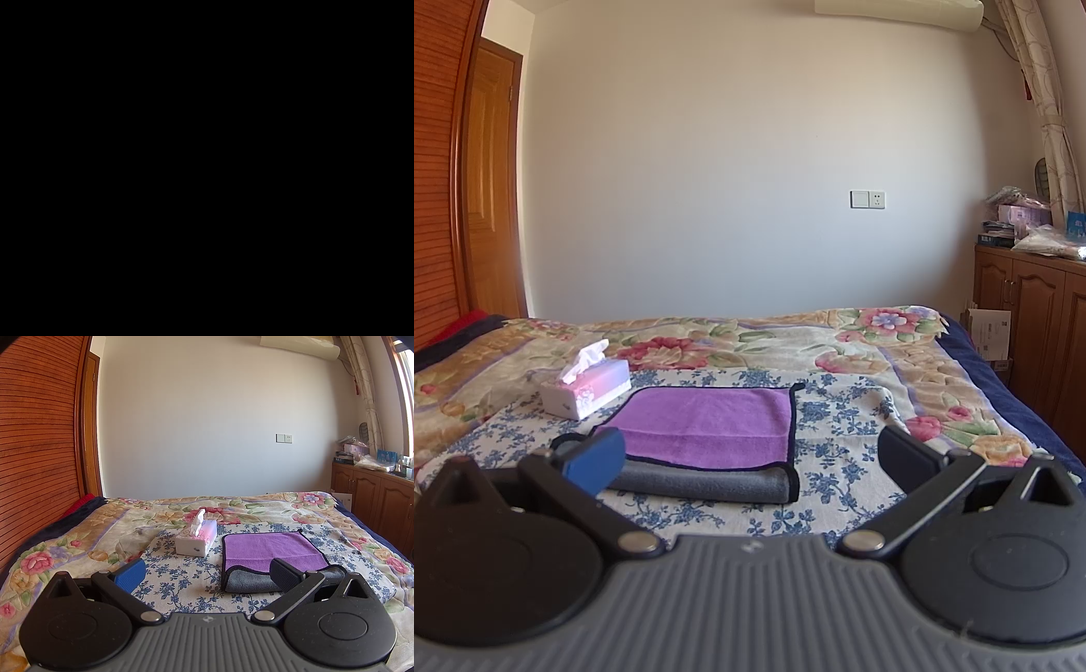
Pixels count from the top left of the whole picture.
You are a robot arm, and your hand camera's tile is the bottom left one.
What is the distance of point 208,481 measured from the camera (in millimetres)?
1859

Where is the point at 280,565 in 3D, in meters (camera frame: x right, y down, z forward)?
(0.048, 0.034, 0.120)

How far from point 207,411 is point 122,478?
3.633ft

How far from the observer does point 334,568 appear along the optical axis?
38.0 centimetres

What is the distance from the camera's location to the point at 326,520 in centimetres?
78.3

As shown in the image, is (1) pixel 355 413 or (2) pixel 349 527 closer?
(2) pixel 349 527

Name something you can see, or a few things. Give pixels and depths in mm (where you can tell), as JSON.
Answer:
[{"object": "slatted wooden wall", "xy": [34, 452]}, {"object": "blue-flowered cloth", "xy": [181, 574], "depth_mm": 449}, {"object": "flowered bedspread", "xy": [77, 543], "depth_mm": 580}, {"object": "purple towel", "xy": [269, 549], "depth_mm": 536}]

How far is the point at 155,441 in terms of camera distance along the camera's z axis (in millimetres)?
1741

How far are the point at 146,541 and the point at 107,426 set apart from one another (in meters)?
1.68

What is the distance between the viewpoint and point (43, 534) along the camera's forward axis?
0.53 metres

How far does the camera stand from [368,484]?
1.16 meters

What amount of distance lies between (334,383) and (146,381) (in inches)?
79.12

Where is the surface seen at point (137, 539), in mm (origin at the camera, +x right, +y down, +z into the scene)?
(-270, 90, 686)

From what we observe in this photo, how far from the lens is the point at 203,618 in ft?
0.20

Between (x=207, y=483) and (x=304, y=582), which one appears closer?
(x=304, y=582)

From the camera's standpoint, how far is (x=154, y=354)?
1.41m

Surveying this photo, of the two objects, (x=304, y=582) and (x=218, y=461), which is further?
(x=218, y=461)

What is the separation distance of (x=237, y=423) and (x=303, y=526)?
4.365ft
